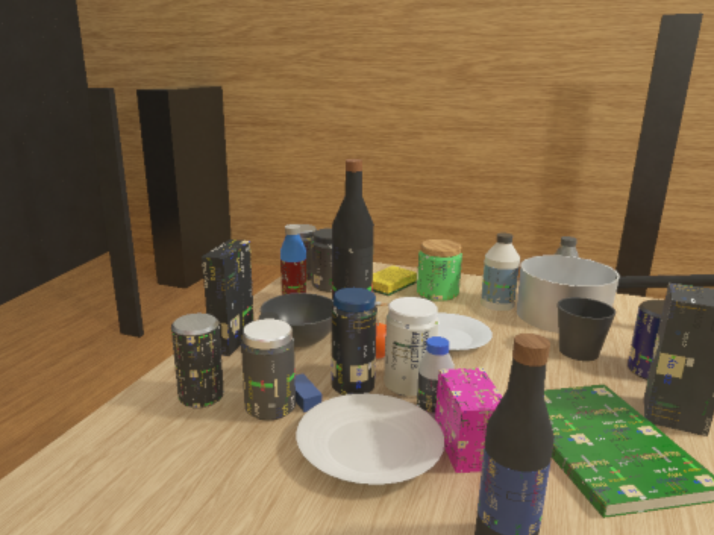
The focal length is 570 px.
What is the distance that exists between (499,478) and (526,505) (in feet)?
0.116

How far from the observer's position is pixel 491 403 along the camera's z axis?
675 millimetres

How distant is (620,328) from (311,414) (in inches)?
25.16

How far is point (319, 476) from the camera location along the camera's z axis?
675mm

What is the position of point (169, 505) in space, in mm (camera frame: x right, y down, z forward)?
(-210, 264, 621)

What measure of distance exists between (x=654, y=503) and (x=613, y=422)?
0.453 feet

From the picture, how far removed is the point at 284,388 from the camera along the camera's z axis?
76.4cm

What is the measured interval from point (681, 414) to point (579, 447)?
0.168 m

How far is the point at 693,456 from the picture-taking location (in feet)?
2.419

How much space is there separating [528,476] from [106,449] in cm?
50.7

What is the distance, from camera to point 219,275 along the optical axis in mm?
895

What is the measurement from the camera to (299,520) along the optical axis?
0.609 meters

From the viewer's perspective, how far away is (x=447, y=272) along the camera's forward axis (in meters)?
1.161

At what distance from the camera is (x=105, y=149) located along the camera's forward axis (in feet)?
8.716

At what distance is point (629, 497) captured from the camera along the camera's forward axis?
2.094ft

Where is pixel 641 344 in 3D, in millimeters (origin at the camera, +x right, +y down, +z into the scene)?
(431, 118, 901)

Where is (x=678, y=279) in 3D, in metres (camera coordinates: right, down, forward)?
(0.550, 0.021, 1.025)

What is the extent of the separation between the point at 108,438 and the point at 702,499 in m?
0.711
